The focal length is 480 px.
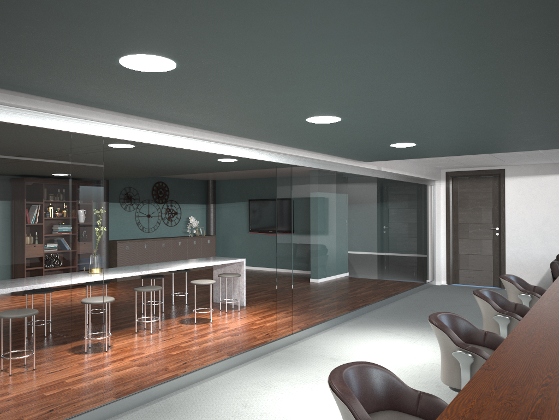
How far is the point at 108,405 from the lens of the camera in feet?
10.6

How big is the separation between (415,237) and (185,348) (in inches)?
190

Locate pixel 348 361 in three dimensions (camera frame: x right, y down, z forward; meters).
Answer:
(0.64, 1.39, 4.47)

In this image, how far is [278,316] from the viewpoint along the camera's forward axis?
4.92m

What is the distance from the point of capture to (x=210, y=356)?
464 centimetres

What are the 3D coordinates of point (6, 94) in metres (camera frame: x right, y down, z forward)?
(-1.48, -0.62, 2.63)

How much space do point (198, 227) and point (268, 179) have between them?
209 cm

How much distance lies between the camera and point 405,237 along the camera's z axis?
791cm

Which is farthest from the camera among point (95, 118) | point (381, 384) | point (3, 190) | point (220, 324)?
point (220, 324)

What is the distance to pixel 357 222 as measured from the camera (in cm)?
643

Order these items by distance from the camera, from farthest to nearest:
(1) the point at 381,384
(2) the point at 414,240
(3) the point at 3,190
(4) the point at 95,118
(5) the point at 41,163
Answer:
(2) the point at 414,240 > (4) the point at 95,118 > (5) the point at 41,163 > (3) the point at 3,190 > (1) the point at 381,384

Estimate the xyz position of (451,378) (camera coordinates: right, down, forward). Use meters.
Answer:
(0.95, 0.93, 2.67)

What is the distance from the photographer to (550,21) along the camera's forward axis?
1.70m

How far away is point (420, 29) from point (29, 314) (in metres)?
2.57

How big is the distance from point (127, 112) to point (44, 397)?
183 cm

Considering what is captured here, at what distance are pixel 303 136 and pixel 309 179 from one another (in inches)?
49.5

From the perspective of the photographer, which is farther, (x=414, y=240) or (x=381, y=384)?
(x=414, y=240)

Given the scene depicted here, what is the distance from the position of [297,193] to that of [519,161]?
453 centimetres

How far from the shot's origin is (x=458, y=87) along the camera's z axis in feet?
8.48

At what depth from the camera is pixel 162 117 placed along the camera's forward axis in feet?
11.1

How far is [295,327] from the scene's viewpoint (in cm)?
516

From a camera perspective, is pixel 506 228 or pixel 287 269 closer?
pixel 287 269

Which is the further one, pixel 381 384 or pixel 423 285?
pixel 423 285
